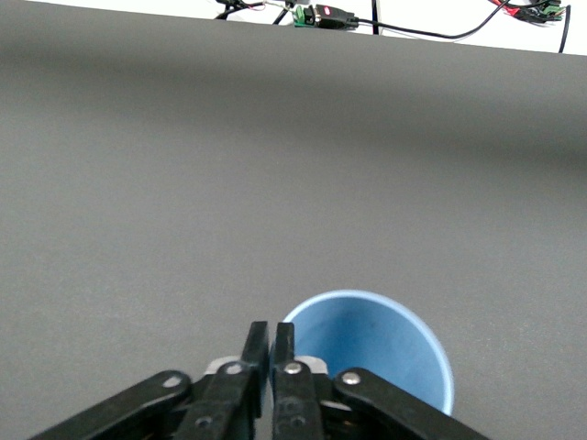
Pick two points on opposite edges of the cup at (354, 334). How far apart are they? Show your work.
Real span: about 7.2 cm
Edges: (288, 313), (450, 366)
Span in pixels = sqrt((450 - 288)^2 + (366 - 313)^2) = 170 px
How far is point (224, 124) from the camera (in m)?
0.38
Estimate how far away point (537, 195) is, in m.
0.35
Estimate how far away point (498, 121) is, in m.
0.40
